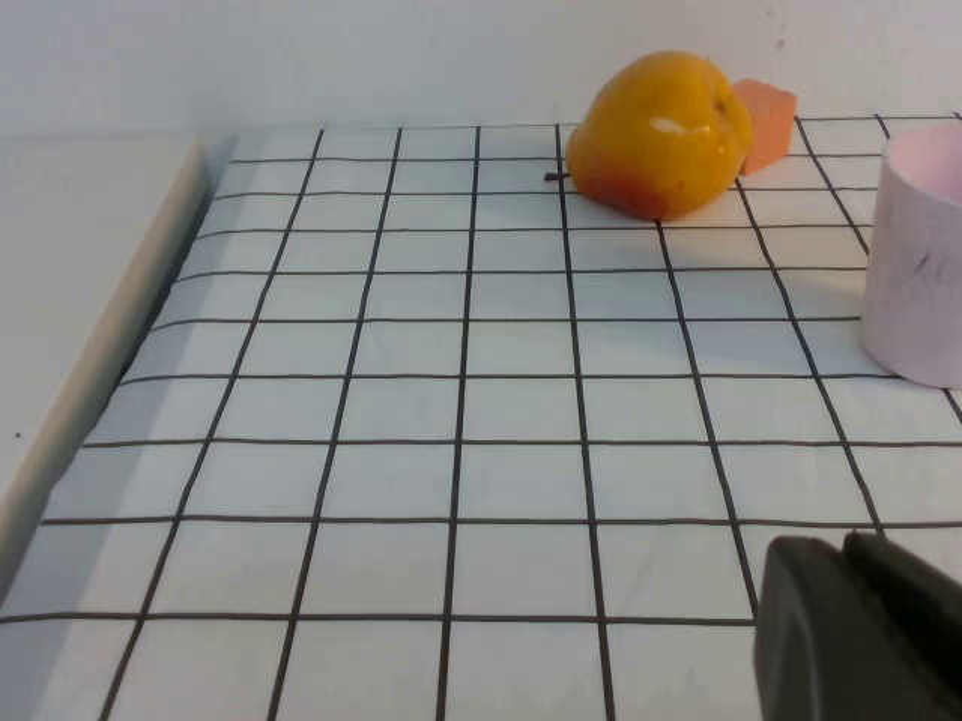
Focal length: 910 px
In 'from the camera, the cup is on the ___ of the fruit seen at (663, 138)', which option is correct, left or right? Right
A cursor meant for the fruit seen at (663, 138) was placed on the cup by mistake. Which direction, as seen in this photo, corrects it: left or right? Left
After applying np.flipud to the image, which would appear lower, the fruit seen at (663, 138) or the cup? The fruit
